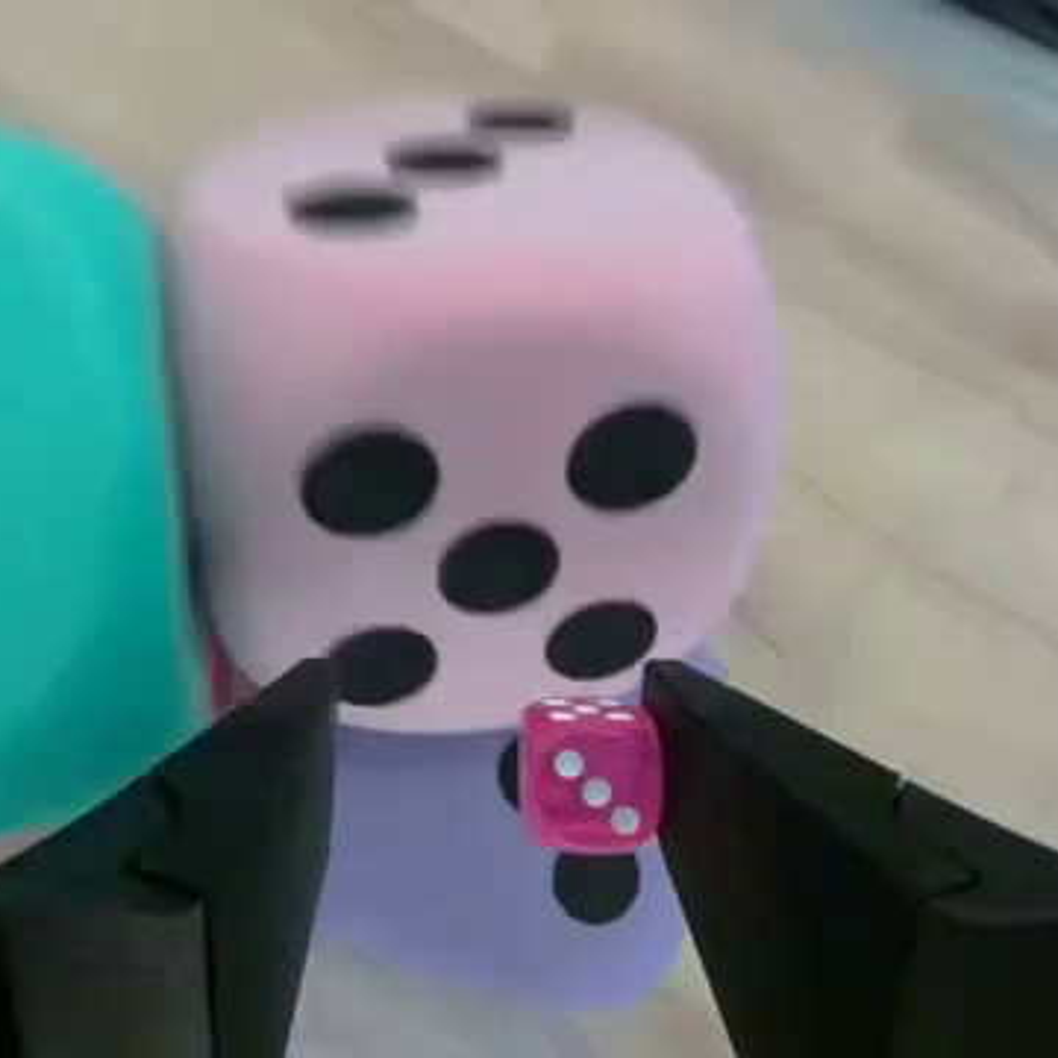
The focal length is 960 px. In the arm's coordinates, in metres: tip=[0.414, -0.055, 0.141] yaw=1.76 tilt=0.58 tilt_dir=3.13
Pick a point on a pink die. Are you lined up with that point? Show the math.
Pink die: pixel (471, 442)
Where the gripper would land: (450, 700)
Gap right in the picture ~ -0.003 m
Gap up in the picture ~ 0.029 m
Picture right, in the arm's axes = (cos(yaw), sin(yaw)) = (cos(1.76), sin(1.76)) = (-0.188, 0.982)
Picture up, in the arm's axes = (-sin(yaw), cos(yaw)) = (-0.982, -0.188)
Move = gap right * picture right + gap up * picture up = -0.003 * (-0.188, 0.982) + 0.029 * (-0.982, -0.188) = (-0.028, -0.008) m
New position = tip + move = (0.414, -0.055) + (-0.028, -0.008) = (0.386, -0.063) m
Length of the move = sqrt((-0.028)**2 + (-0.008)**2) = 0.029 m
Lined up (within 0.02 m)? 0.029 >= 0.02, so no
